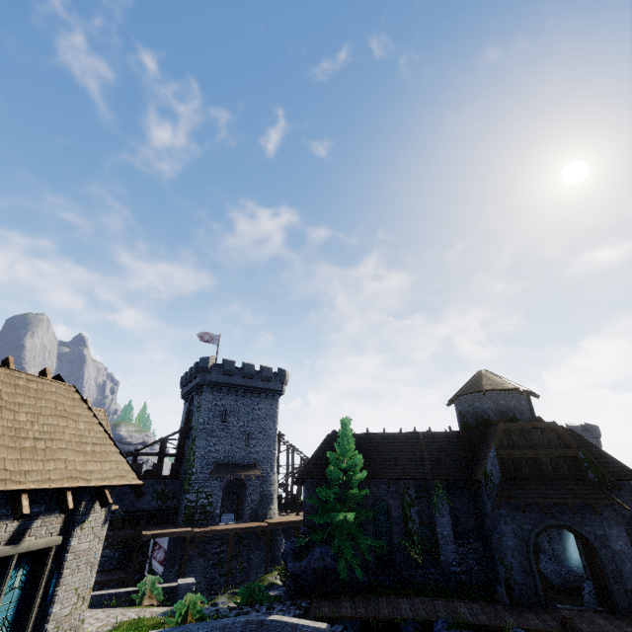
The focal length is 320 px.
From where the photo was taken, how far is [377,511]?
22.2 m

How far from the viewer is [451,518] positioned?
2083 cm

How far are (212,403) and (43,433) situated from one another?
2841 cm

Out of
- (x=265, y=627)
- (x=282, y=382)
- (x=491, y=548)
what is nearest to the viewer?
(x=265, y=627)

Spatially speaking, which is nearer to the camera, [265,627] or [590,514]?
[265,627]

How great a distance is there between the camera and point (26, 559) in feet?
27.3

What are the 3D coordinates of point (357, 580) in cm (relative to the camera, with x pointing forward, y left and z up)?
(1805, -240, -1509)

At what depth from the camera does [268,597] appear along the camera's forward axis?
68.0ft

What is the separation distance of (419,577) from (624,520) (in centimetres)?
1278

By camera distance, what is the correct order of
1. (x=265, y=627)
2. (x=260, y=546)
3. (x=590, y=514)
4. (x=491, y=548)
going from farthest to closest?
(x=260, y=546) → (x=491, y=548) → (x=590, y=514) → (x=265, y=627)

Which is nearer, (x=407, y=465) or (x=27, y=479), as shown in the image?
(x=27, y=479)

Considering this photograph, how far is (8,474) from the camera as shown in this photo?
25.4ft

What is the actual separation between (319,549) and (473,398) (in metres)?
15.2

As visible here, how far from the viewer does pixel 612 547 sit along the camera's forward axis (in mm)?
16438

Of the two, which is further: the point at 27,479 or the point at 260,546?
the point at 260,546

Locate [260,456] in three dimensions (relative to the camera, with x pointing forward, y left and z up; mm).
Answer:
(37281, 6582, -16602)

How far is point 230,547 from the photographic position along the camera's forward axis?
2988 cm

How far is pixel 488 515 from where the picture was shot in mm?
18656

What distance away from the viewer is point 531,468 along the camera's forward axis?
18.7 metres

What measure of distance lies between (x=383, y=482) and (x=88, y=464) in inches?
741

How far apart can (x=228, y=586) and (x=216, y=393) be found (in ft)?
60.3

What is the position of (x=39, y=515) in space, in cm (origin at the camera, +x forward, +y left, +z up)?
(859, 753, -544)

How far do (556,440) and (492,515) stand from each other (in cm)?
596
